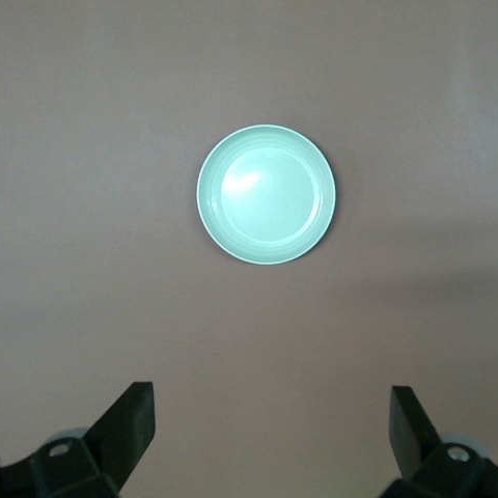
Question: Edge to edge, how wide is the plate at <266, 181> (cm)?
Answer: Approx. 19.8 centimeters.

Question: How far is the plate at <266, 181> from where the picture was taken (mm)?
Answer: Approx. 597 millimeters.

